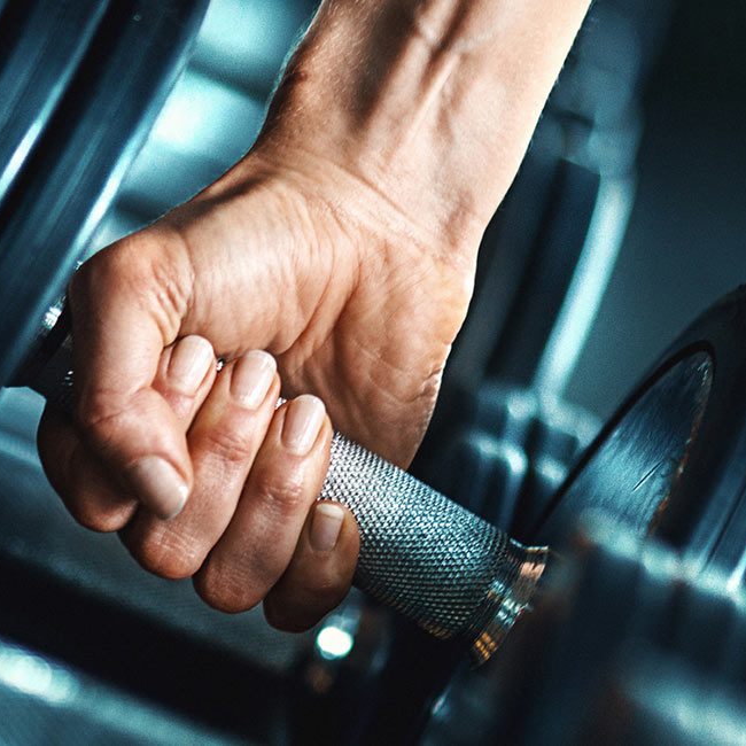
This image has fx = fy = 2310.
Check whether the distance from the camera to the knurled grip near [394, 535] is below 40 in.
Yep.
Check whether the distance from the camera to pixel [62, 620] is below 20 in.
Nope.
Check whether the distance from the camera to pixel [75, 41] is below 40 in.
Yep.
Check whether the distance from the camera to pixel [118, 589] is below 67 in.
Yep.
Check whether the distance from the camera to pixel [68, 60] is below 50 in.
Yep.
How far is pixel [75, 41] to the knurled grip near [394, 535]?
13.3 cm.
